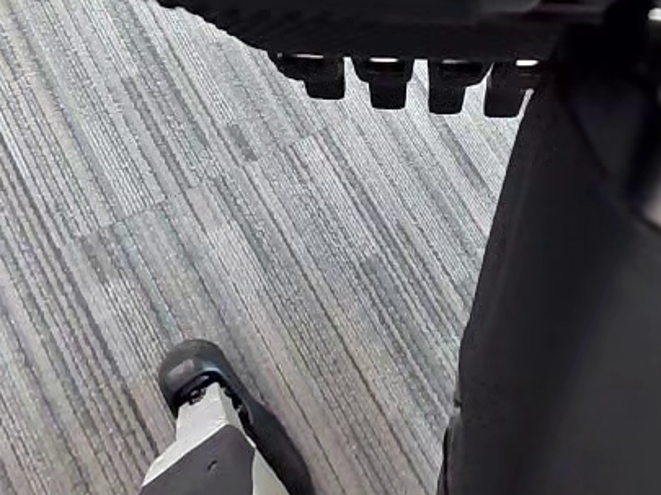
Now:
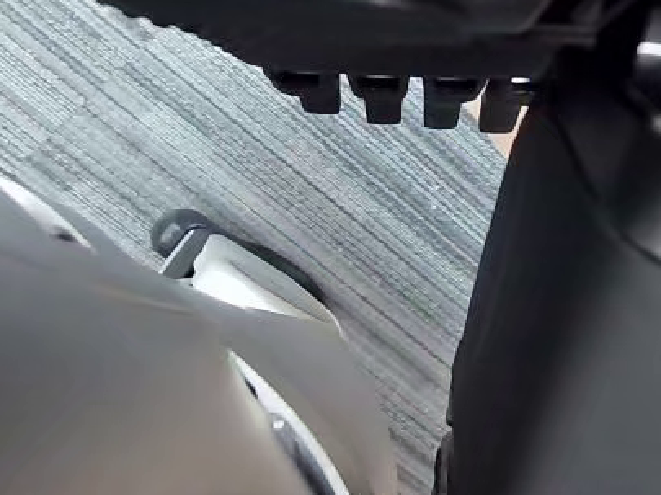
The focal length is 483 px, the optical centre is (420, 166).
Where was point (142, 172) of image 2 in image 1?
[184, 288]
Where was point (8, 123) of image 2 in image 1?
[82, 198]
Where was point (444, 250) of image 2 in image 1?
hidden
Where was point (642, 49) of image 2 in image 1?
moved
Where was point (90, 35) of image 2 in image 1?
[197, 139]
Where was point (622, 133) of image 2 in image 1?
on the gripper
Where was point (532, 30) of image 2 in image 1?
on the gripper
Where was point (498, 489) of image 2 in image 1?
on the gripper
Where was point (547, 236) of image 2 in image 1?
on the gripper
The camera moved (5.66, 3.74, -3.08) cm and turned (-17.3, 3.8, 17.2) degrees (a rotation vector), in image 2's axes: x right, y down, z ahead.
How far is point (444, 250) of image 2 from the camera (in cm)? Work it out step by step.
In image 1: hidden, so can't triangulate
Depth: about 58.8 cm
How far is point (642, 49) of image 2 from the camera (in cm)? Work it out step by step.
In image 1: it moved, so can't triangulate
Depth: about 5.0 cm
